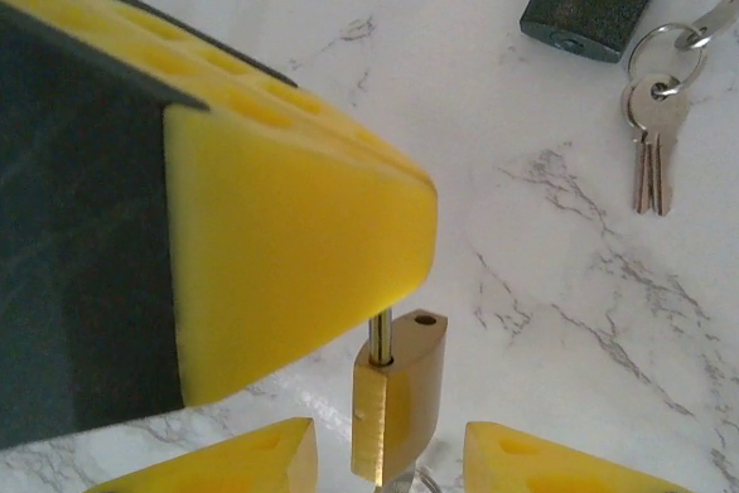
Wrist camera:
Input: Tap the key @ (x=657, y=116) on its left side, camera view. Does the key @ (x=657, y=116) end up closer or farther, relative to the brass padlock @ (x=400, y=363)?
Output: Farther.
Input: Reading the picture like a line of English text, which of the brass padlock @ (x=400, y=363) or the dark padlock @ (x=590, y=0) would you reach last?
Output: The dark padlock.
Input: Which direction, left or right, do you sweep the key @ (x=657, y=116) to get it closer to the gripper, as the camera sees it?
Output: Left.
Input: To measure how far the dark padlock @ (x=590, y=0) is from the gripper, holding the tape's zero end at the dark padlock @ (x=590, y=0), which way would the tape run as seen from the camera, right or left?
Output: Left.
